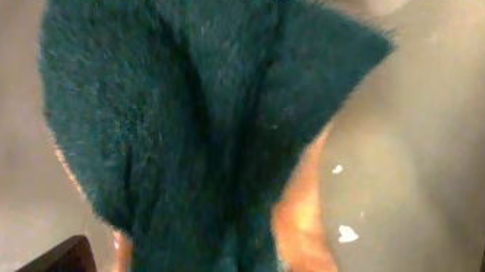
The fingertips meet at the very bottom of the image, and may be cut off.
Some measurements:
Input: So is the sponge left of the fingers, or right of them?
Output: Left.
Input: the depth at the sponge?
Output: Approx. 87 millimetres.
Input: Which way, up or down in the wrist camera picture, should the jaws move so they point straight at the sponge?
Output: Up.
